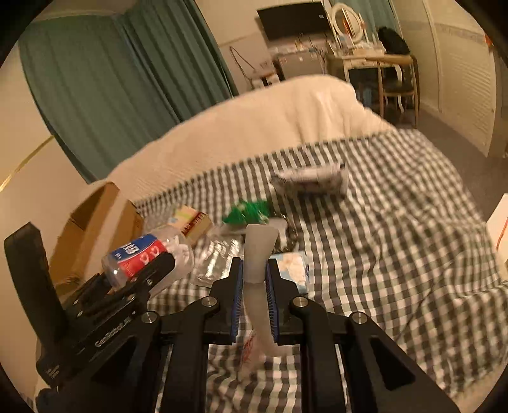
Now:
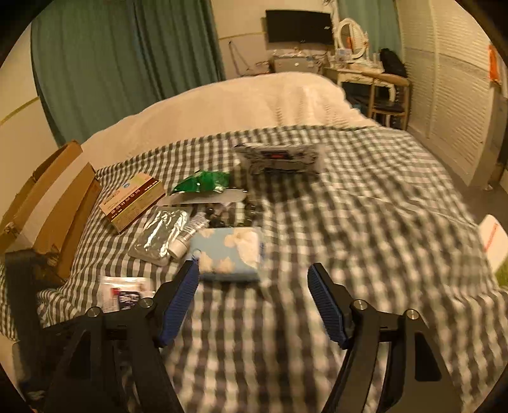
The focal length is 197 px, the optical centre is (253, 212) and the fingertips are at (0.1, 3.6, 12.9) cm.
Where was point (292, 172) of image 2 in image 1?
[322, 194]
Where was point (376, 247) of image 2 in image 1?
[394, 256]
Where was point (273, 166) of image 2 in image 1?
[304, 189]
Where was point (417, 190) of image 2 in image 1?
[429, 198]
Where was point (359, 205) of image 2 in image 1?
[380, 219]
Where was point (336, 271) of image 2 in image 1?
[364, 279]
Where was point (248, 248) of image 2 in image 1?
[297, 271]
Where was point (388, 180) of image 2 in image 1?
[404, 190]
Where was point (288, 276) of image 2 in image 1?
[328, 288]
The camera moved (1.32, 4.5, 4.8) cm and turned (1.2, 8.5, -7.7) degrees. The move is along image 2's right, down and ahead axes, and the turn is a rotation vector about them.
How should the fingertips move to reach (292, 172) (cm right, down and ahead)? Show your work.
In image 1: (322, 194)
Lens distortion: small
With the camera's turn undone = (322, 194) rotated by (-1.2, -8.5, 7.7) degrees = (292, 206)
Parallax in y = 206 − 172 = 34 px
Pixels from centre = 206 − 212 = -6 px
Depth = (focal length × move down − pixels from centre × move ahead) / parallax = (197 × 4.5 − (-6) × 4.8) / 34 = (886.5 − (-28.8)) / 34 = 915.3 / 34 = 26.9 cm
Right of the camera ≈ 5.4 cm
Down from the camera ≈ -5.7 cm
From the fingertips = (right, down, depth) − fingertips = (5.4, -5.7, 26.9) − (0.1, 3.6, 12.9) = (5.3, -9.3, 14.0) cm
Between the fingers? no
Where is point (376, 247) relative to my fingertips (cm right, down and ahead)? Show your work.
In image 1: (394, 256)
Lens distortion: too large to triangulate
Estimated depth ≈ 16.8 cm
Right of the camera ≈ 12.3 cm
Down from the camera ≈ 3.5 cm
From the fingertips = (right, down, depth) − fingertips = (12.3, 3.5, 16.8) − (0.1, 3.6, 12.9) = (12.2, -0.1, 3.9) cm
Between the fingers? no
